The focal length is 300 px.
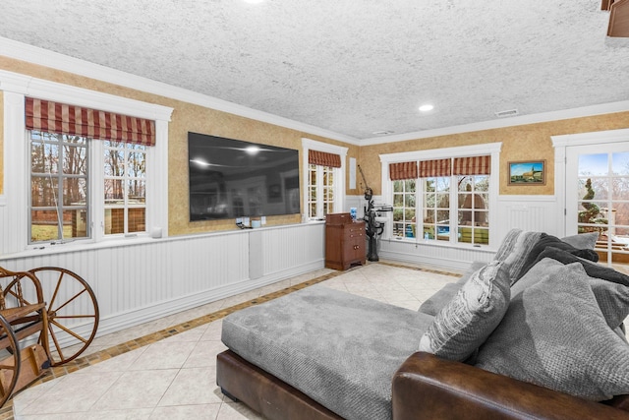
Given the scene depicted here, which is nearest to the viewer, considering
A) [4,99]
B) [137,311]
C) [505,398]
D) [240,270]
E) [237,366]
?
[505,398]

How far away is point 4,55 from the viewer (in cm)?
241

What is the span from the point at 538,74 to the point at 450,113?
140 centimetres

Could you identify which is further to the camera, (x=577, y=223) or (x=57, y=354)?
(x=577, y=223)

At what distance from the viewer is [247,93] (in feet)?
11.9

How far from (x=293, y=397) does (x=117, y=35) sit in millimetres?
2871

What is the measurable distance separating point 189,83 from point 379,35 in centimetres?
211

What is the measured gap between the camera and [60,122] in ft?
8.71

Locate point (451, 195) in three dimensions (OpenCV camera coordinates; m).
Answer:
(2.51, -0.27, 5.42)

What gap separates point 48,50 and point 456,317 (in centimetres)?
366

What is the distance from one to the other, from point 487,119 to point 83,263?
5.62 meters

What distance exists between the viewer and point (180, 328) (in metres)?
2.94

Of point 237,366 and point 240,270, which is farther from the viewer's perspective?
point 240,270

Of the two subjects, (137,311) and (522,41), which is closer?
(522,41)

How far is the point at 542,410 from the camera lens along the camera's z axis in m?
0.87

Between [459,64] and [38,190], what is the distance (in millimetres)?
4065

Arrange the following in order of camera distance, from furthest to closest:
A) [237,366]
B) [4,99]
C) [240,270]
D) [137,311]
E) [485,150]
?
[485,150] → [240,270] → [137,311] → [4,99] → [237,366]

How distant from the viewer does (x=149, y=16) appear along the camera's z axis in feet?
6.88

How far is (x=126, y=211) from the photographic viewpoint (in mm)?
3207

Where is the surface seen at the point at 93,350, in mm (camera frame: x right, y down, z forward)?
(-1872, 1192, 2506)

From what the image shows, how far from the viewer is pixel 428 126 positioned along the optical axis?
204 inches

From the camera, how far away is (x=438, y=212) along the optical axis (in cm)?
560

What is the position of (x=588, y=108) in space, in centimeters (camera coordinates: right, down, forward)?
(378, -140, 407)
